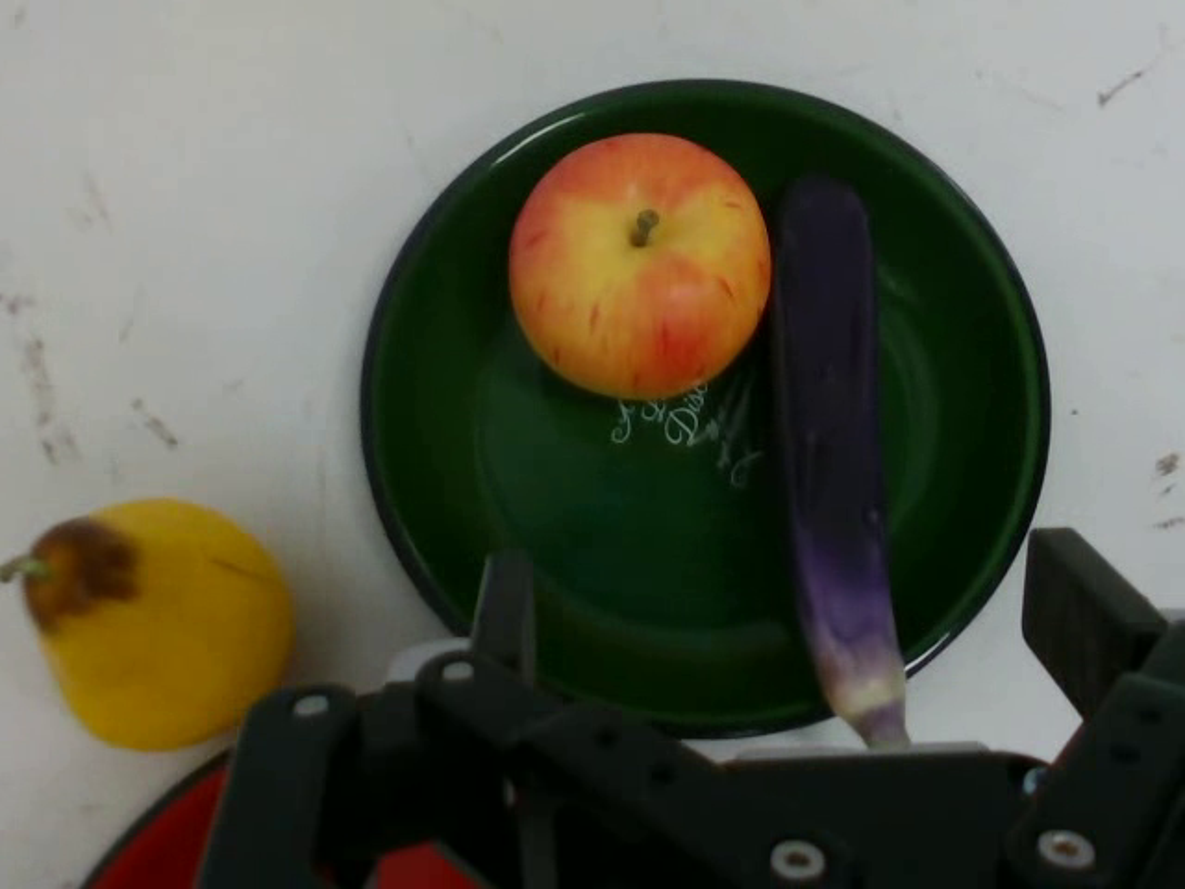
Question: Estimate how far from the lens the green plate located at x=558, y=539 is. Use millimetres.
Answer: 382 millimetres

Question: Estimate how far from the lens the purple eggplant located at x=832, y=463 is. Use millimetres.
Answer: 339 millimetres

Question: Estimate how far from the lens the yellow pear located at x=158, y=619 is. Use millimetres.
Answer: 310 millimetres

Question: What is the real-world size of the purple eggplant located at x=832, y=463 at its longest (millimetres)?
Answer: 179 millimetres

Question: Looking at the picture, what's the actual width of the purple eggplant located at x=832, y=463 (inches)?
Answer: 1.1 inches

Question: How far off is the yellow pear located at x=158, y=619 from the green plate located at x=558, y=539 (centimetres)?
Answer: 13.0 centimetres

